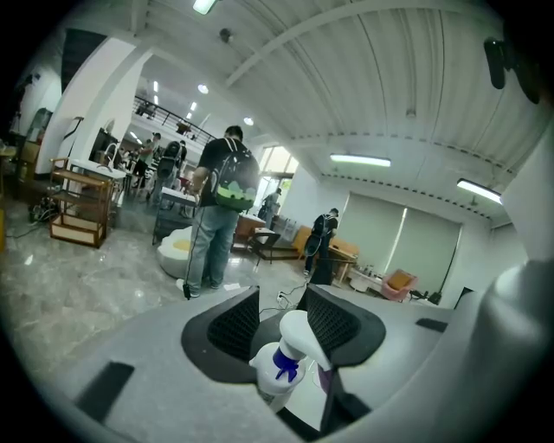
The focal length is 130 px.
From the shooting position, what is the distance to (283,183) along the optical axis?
5592mm

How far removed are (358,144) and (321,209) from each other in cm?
247.9

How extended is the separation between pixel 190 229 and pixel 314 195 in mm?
3993

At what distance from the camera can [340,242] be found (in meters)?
3.453

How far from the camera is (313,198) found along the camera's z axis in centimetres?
459.1

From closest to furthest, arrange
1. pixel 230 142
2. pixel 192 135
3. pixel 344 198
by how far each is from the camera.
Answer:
pixel 230 142
pixel 344 198
pixel 192 135

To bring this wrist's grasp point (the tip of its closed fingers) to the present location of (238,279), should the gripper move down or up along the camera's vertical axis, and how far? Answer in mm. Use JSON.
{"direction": "down", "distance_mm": 736}

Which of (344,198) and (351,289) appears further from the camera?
(344,198)

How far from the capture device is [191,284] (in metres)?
1.007

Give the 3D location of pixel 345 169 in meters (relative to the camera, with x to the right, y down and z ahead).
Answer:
(1.826, -1.521, 3.417)

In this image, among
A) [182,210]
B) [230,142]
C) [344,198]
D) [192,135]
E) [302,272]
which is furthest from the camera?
[192,135]

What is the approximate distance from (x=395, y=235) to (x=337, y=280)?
2.088 m

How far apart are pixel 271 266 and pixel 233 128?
2281 millimetres

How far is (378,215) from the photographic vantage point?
3.382m

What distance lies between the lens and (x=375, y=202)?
3.500 meters

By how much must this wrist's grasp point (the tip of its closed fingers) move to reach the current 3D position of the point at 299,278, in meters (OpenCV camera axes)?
(0.335, 1.053, 2.323)

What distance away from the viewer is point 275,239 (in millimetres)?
2443

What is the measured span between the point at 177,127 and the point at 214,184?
8.241m

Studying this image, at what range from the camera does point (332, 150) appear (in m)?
2.804

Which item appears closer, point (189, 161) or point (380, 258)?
point (380, 258)

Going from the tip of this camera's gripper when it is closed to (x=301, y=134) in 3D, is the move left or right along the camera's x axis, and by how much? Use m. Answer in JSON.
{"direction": "right", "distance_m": 0.438}

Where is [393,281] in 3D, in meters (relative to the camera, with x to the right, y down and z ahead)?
(2.567, 1.390, 2.335)

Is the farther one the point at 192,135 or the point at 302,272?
the point at 192,135

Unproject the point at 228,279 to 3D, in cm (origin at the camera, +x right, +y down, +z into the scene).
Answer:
(-69.7, 76.1, 155.9)

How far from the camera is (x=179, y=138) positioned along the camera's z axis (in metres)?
5.046

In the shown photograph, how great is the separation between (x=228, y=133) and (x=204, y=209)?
0.768 metres

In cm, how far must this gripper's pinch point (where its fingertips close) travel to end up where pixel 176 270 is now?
154.7
